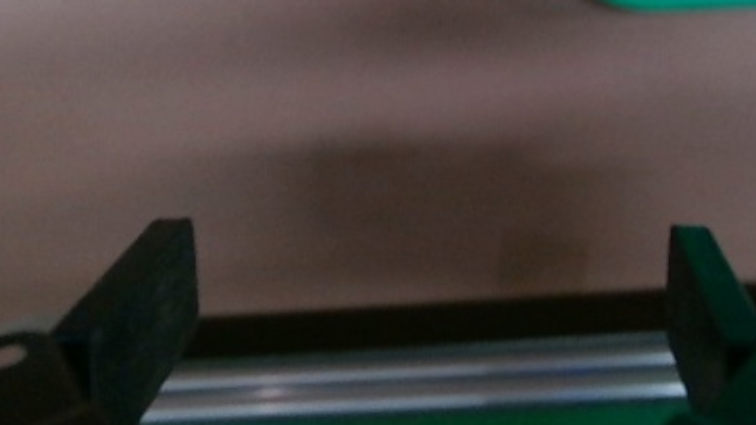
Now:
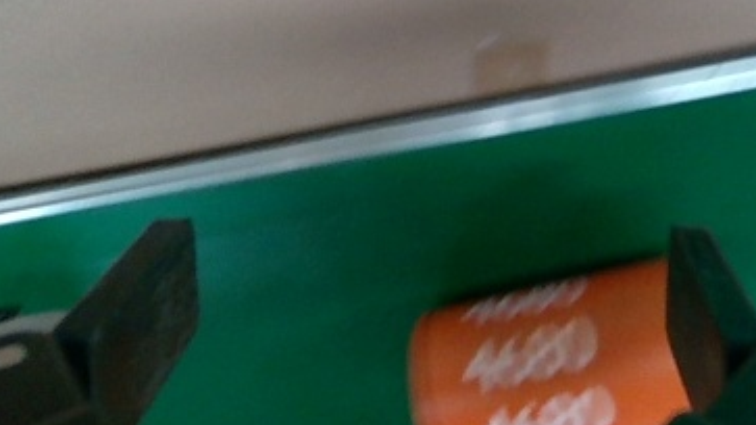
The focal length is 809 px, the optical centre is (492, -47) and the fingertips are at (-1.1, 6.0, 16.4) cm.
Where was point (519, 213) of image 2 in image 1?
out of view
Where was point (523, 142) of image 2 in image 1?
[560, 420]
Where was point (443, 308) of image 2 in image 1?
out of view
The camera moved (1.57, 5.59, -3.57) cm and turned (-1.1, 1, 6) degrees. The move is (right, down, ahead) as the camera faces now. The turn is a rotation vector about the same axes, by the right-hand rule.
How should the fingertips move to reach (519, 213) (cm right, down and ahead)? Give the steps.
Match in image 1: out of view, so can't triangulate
Estimated depth ≈ 24.4 cm
Right of the camera = (x − centre x) × depth ÷ focal length = (519 − 492) × 24.4 ÷ 809 = 0.8 cm
Down from the camera = (y − centre y) × depth ÷ focal length = (213 − (-47)) × 24.4 ÷ 809 = 7.8 cm
Offset = (right, down, depth) − fingertips = (0.8, 7.8, 24.4) − (-1.1, 6.0, 16.4) = (1.9, 1.8, 8.0) cm
Between the fingers? no
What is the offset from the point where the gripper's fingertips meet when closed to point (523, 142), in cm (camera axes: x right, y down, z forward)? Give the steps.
Match in image 1: (560, 420)
Lens distortion: small
Without the rotation = (560, 420) rotated by (1.1, -1, -6) degrees = (592, 390)
Disparity in y = 390 − 142 = 248 px
Pixels from centre = 390 − (-47) = 437 px
Depth = (focal length × move down − pixels from centre × move ahead) ÷ disparity = (809 × 5.59 − 437 × (-3.57)) ÷ 248 = (4522.31 − (-1560.09)) ÷ 248 = 6082.4 ÷ 248 = 24.5 cm
Right of the camera = (x − centre x) × depth ÷ focal length = (523 − 492) × 24.5 ÷ 809 = 0.9 cm
Down from the camera = (y − centre y) × depth ÷ focal length = (142 − (-47)) × 24.5 ÷ 809 = 5.7 cm
Offset = (right, down, depth) − fingertips = (0.9, 5.7, 24.5) − (-1.1, 6.0, 16.4) = (2.0, -0.3, 8.1) cm
Between the fingers? no
